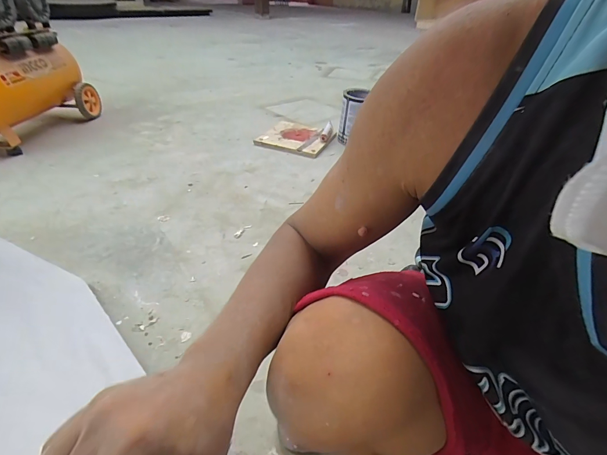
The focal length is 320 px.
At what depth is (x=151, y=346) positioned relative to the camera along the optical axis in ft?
2.08

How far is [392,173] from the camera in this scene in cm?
24.8

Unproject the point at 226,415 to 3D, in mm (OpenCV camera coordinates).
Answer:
(-46, 113, 193)

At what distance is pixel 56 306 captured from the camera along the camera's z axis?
0.54 meters

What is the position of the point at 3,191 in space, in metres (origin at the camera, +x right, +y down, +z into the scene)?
(-0.948, -0.114, 1.020)

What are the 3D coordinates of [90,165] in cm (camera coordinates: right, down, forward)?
(-77.9, -23.0, 118.1)

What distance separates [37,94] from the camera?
1.29 meters

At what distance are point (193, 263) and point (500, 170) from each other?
0.74 m

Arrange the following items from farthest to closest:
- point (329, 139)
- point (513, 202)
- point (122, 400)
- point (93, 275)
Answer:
point (329, 139) > point (93, 275) > point (513, 202) > point (122, 400)

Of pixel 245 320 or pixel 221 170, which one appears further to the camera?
pixel 221 170

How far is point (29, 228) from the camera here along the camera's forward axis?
2.881ft

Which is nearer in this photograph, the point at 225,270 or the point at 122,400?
the point at 122,400

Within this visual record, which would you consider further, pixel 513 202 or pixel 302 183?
pixel 302 183

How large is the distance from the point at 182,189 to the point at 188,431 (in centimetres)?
100.9

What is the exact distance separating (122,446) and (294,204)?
93.3 centimetres

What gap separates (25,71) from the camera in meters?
1.19

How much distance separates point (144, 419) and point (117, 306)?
0.63 metres

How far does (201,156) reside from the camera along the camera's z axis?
128.5cm

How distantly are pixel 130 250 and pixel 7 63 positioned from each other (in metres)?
0.89

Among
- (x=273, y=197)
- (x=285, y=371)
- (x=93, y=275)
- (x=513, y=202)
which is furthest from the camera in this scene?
(x=273, y=197)

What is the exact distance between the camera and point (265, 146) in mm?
1417

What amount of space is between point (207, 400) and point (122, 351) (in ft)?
1.56

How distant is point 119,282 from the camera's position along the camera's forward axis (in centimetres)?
75.9
